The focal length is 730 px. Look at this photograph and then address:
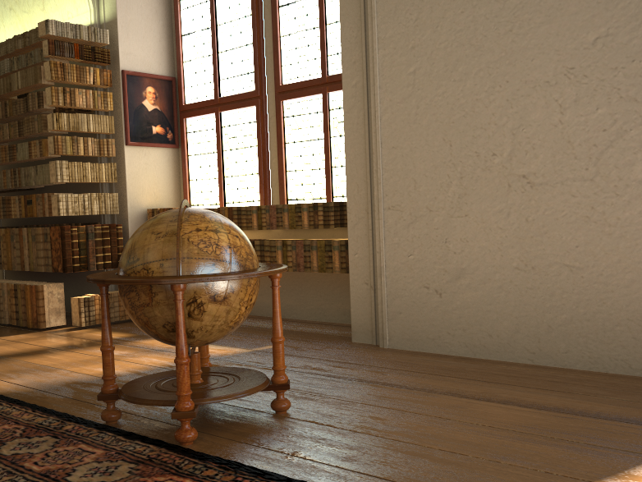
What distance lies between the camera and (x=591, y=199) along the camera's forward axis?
220 inches

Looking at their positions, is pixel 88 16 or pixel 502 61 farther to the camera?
pixel 88 16

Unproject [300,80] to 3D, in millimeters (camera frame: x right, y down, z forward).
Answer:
(-252, -1939, 8881)

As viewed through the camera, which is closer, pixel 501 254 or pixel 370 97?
pixel 501 254

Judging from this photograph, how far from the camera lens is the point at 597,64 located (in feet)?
18.0

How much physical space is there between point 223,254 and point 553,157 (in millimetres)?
2874

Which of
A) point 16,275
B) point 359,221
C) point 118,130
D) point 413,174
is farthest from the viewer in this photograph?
point 16,275

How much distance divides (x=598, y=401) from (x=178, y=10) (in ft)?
26.1

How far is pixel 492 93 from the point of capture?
6.09 metres

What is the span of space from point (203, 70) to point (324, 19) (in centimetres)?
230

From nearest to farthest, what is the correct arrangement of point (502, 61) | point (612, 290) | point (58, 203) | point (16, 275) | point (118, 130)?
point (612, 290)
point (502, 61)
point (58, 203)
point (118, 130)
point (16, 275)

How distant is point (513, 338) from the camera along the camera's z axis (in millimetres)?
6077

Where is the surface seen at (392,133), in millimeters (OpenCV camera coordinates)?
(671, -1003, 6800)

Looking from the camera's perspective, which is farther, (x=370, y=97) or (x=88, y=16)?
(x=88, y=16)

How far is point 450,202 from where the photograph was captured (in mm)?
6421

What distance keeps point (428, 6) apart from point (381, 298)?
2.71m

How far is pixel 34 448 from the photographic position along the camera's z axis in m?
4.22

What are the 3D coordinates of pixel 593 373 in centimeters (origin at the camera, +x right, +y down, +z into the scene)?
(211, 103, 556)

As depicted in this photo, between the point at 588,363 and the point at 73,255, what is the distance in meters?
6.37

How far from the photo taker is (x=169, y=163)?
1041cm

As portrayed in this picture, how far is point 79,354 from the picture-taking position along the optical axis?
7.36 metres

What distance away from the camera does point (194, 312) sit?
439 cm

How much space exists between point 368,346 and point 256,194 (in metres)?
3.20
